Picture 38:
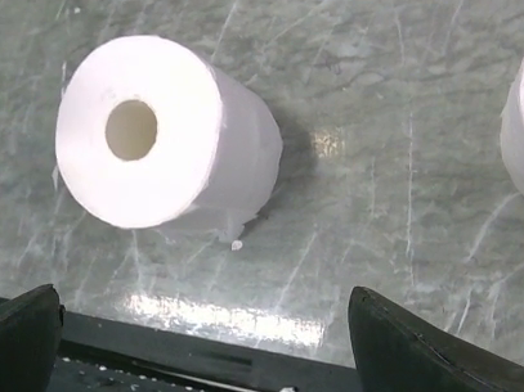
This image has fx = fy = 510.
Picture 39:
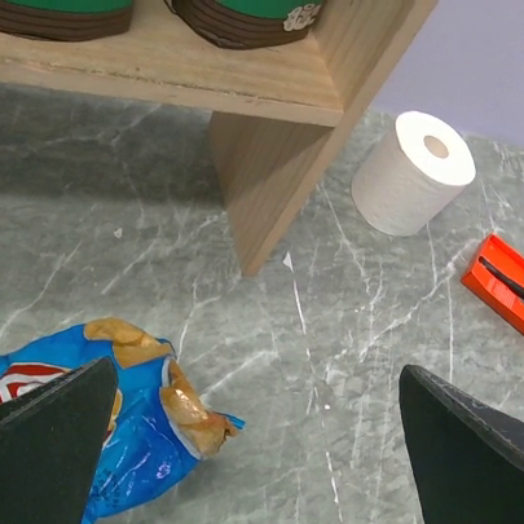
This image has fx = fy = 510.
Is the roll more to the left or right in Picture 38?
Left
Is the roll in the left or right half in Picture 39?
Right
